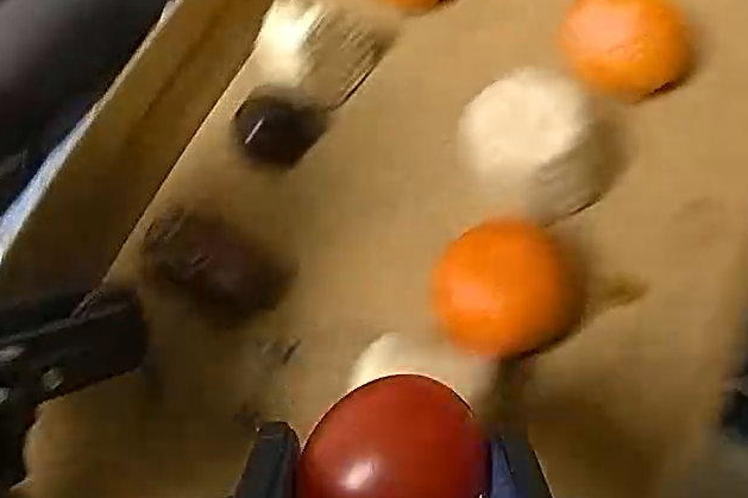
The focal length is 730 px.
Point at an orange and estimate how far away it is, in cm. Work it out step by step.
Location: (503, 277)
Endpoints: (441, 325), (562, 256)
Apparent size = √((562 − 441)² + (325 − 256)²) = 139 px
Real size ≈ 3.3 cm
Depth = focal length × real size ÷ apparent size = 730 × 3.3 ÷ 139 = 17.3 cm
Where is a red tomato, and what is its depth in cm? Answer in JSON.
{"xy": [391, 465], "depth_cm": 10.4}
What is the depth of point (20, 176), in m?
0.902
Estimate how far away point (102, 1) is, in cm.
94.7
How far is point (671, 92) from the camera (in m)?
0.204
